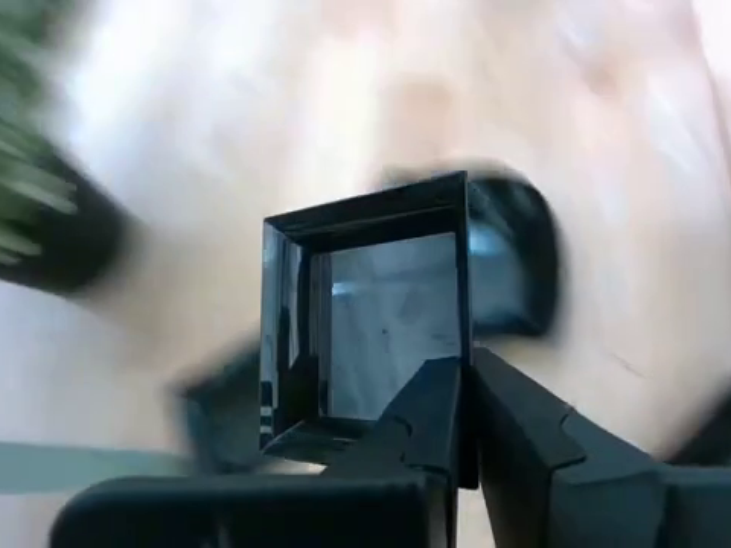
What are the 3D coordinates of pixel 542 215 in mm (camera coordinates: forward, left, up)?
(232, -86, 28)

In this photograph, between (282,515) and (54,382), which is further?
(54,382)

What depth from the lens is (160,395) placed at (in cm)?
25.9

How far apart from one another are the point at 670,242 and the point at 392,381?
16.1 cm

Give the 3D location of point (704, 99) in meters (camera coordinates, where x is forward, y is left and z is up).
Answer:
(0.231, -0.170, 0.088)

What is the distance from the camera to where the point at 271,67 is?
33.8 cm

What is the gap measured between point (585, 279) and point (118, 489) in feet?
0.699

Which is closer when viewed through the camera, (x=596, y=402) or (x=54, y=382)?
(x=596, y=402)

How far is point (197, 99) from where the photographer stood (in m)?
0.348

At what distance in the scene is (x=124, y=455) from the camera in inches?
9.92

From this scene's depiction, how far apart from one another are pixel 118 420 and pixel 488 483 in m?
0.233

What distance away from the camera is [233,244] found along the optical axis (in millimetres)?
286

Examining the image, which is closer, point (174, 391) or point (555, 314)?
point (555, 314)

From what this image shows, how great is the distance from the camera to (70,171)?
0.959 feet

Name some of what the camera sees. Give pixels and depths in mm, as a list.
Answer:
- small black square plate (369, 305): 131 mm

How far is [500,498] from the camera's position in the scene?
0.255 ft

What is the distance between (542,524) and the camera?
58 millimetres

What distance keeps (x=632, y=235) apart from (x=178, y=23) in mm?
363
